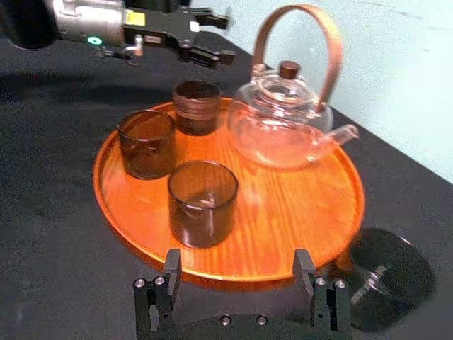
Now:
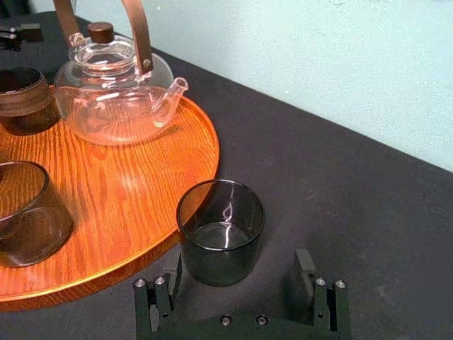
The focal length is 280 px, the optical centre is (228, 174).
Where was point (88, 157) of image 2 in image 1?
[241, 169]
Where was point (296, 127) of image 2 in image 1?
[435, 195]
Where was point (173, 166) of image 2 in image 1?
[315, 199]
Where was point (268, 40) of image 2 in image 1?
[425, 104]
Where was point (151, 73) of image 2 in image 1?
[321, 114]
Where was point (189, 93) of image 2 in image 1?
hidden
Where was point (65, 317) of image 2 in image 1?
[225, 304]
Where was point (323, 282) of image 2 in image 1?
on the gripper
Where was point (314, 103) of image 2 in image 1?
out of view
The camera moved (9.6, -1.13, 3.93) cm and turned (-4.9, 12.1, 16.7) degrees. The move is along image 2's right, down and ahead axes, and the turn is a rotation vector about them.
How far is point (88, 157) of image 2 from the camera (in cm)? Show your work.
Same point in image 1: (241, 169)
Lens distortion: small
Without the rotation = (241, 169) rotated by (4.9, -12.1, -16.7) degrees = (177, 150)
Disparity in x = 177 − 88 = 89 px
Pixels from centre = 177 − 228 = -51 px
Depth = (focal length × move right − pixels from centre × move ahead) ÷ disparity = (280 × 9.6 − (-51) × 3.93) ÷ 89 = (2688 − (-200.43)) ÷ 89 = 2888.43 ÷ 89 = 32.5 cm
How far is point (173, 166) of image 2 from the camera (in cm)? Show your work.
Same point in image 1: (315, 199)
Lens distortion: small
Without the rotation = (315, 199) rotated by (4.9, -12.1, -16.7) degrees = (254, 158)
Disparity in x = 254 − 173 = 81 px
Pixels from centre = 254 − 228 = 26 px
Depth = (focal length × move right − pixels from centre × move ahead) ÷ disparity = (280 × 9.6 − 26 × 3.93) ÷ 81 = (2688 − 102.18) ÷ 81 = 2585.82 ÷ 81 = 31.9 cm
